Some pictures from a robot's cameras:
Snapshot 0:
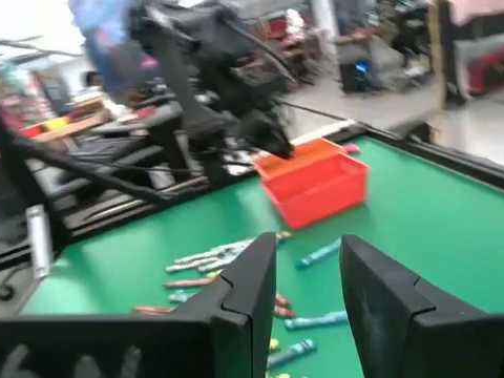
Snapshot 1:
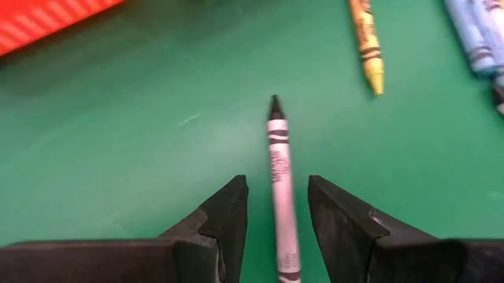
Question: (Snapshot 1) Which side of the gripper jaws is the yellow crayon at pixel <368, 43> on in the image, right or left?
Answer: right

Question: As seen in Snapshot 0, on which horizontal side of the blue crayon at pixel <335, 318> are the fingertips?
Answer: left

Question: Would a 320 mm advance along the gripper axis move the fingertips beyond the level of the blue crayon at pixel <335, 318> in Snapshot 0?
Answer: yes

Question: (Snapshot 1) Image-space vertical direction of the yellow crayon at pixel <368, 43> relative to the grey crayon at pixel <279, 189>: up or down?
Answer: up

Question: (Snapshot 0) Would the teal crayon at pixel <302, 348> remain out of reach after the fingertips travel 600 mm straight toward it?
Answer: no

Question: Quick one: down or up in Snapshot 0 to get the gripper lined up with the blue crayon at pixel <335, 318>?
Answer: down

